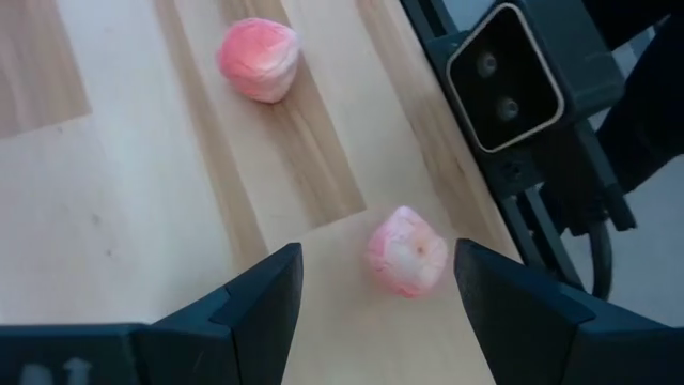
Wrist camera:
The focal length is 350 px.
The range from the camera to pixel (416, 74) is 6.2 inches.
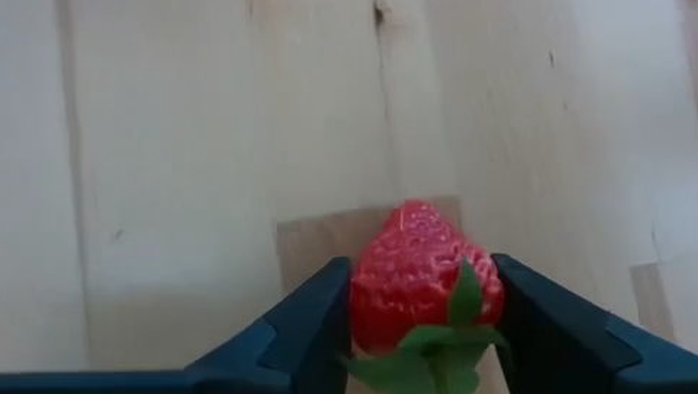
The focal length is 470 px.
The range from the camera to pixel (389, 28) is 4.9 inches.
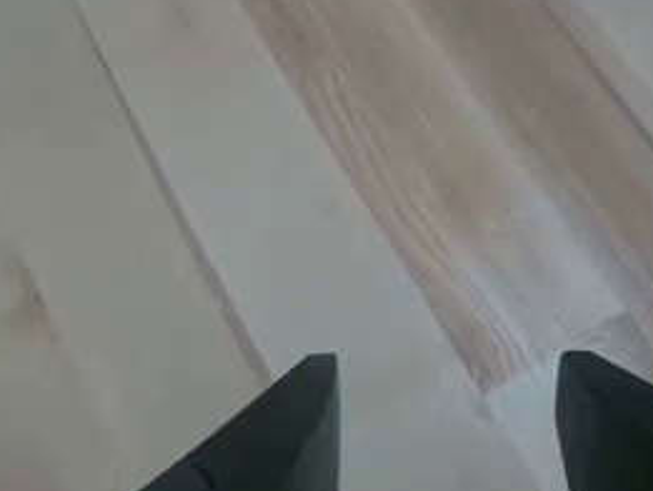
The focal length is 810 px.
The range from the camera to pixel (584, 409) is 3.6 inches.
